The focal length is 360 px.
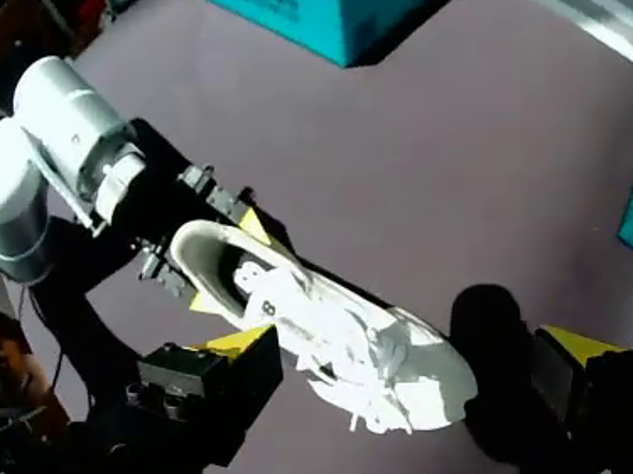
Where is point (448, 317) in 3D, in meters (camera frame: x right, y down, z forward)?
(0.127, 0.083, 0.331)

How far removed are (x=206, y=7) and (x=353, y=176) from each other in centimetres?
45.9

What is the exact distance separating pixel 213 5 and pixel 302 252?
1.621ft

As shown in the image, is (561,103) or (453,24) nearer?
(561,103)

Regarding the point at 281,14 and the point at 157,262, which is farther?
the point at 281,14

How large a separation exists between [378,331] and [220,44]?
0.48 meters

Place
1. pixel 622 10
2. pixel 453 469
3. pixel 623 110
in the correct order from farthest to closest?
pixel 622 10, pixel 623 110, pixel 453 469

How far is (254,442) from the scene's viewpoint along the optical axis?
336 millimetres

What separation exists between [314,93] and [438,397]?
1.226ft

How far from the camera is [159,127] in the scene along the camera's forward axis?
0.47m

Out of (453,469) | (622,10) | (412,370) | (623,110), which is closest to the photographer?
(412,370)

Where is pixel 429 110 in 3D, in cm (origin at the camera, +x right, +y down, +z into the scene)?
(13.3, -15.4, 39.5)

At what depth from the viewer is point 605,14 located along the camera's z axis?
1.22 m

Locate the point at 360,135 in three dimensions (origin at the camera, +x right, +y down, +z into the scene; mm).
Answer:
(49, -118, 402)

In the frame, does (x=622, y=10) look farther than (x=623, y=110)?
Yes

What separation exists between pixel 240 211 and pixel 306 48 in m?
0.28

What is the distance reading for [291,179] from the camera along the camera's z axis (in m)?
0.40

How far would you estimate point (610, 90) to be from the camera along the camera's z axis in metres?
0.35

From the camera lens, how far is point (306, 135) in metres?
0.42

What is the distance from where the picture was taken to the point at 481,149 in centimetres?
36.8

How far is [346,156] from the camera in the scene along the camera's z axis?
1.308 ft

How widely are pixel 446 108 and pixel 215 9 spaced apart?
1.498 feet

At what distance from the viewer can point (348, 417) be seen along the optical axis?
1.067 ft
